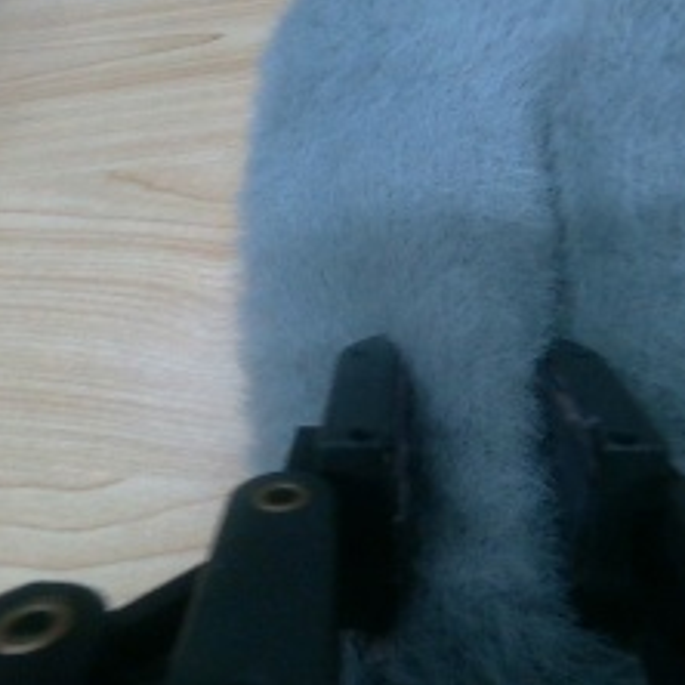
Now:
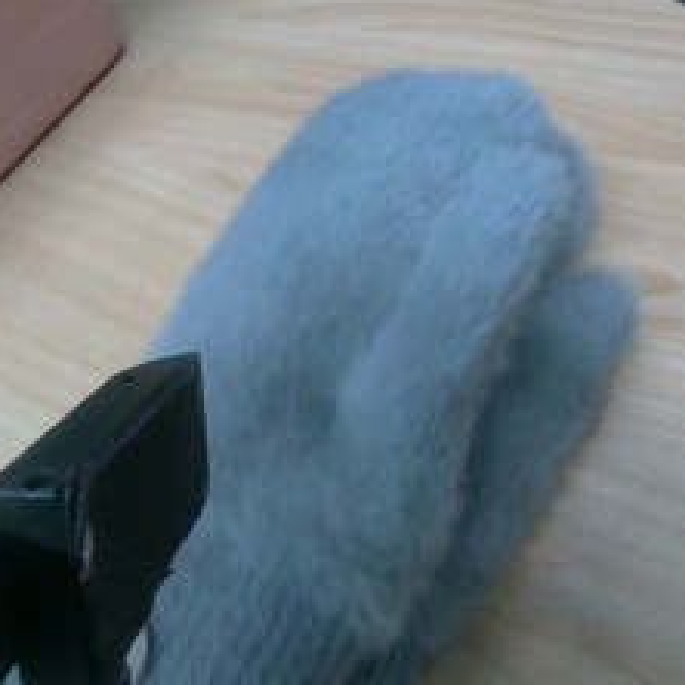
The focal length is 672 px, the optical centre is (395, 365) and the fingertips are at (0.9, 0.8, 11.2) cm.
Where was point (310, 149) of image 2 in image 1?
[329, 76]
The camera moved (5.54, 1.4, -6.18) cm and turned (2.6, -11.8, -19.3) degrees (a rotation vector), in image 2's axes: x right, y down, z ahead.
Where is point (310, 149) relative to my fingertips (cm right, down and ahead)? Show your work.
Same point in image 1: (329, 76)
Lens distortion: small
With the camera's turn undone = (329, 76) rotated by (-2.6, 11.8, 19.3) degrees = (559, 124)
Disparity in x = 559 - 310 = 249 px
Pixels from centre = 559 - 395 = 164 px
Depth = (focal length · move right - pixels from centre · move ahead) / disparity = (672 · 5.54 - 164 · (-6.18)) / 249 = (3722.88 - (-1013.52)) / 249 = 4736.4 / 249 = 19.0 cm
Right of the camera = (x - centre x) · depth / focal length = (310 - 395) · 19.0 / 672 = -2.4 cm
Down from the camera = (y - centre y) · depth / focal length = (149 - 365) · 19.0 / 672 = -6.1 cm
Offset = (right, down, depth) - fingertips = (-2.4, -6.1, 19.0) - (0.9, 0.8, 11.2) = (-3.3, -6.9, 7.8) cm
Is that point where the fingertips would close? no
